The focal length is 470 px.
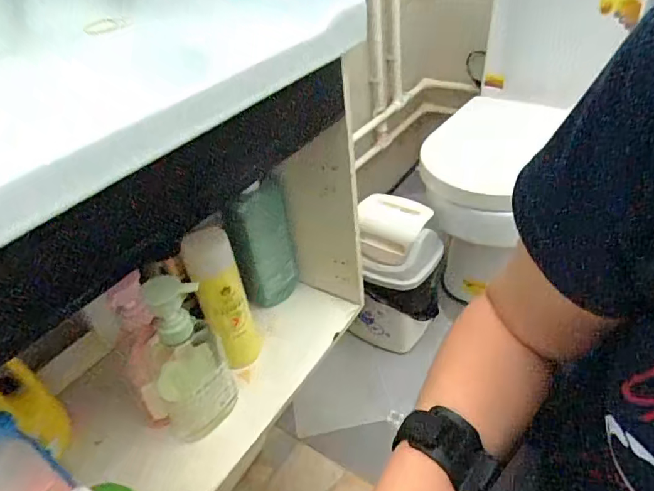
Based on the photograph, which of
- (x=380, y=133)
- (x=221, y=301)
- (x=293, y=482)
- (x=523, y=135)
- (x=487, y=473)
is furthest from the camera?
(x=380, y=133)

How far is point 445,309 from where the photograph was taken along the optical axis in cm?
126.4

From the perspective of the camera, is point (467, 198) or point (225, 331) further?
point (467, 198)

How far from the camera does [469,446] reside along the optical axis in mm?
291

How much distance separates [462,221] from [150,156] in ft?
2.504

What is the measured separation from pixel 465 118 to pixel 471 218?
330 mm

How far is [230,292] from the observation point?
569mm

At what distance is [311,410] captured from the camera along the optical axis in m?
0.964

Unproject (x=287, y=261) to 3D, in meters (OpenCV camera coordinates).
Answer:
(-0.059, 0.024, 0.705)

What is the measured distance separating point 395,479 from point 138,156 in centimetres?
25.5

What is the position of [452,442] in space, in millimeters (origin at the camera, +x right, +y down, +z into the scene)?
(79, 124, 293)

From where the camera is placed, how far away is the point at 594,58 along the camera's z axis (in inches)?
42.14

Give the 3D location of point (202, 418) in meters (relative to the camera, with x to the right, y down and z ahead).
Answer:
(-0.153, 0.212, 0.570)

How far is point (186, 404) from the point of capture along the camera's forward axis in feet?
1.836

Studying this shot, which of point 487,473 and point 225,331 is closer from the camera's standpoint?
point 487,473

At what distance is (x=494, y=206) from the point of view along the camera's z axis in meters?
0.897

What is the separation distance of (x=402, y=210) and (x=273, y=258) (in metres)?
0.406

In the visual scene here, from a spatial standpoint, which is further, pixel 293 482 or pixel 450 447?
pixel 293 482

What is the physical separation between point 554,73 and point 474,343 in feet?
3.367

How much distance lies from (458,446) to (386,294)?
2.357 feet

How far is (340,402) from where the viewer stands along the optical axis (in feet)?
3.259

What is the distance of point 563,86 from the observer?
1.169 meters

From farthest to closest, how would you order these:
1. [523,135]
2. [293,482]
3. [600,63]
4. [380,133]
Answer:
1. [380,133]
2. [523,135]
3. [600,63]
4. [293,482]
